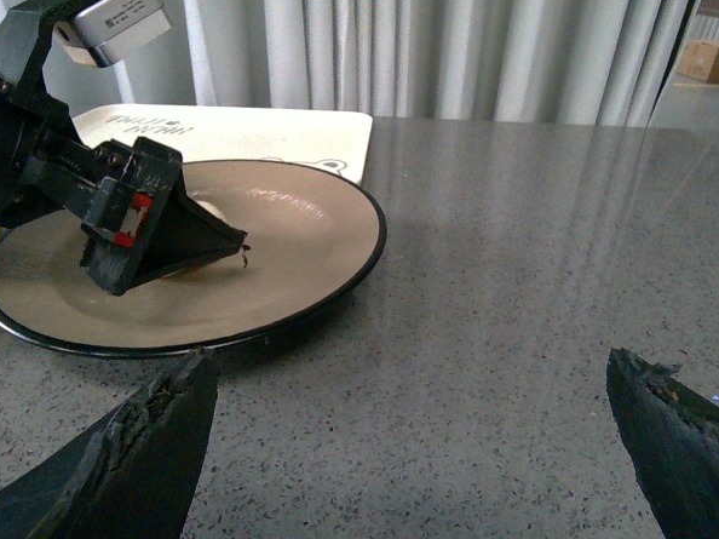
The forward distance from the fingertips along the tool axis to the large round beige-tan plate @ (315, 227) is 217 millimetres.
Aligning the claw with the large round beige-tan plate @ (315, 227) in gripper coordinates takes 41 millimetres to the left and 79 millimetres down.
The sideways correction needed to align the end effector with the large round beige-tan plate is 41 millimetres to the left.
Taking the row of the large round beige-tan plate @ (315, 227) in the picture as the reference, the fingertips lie below it.
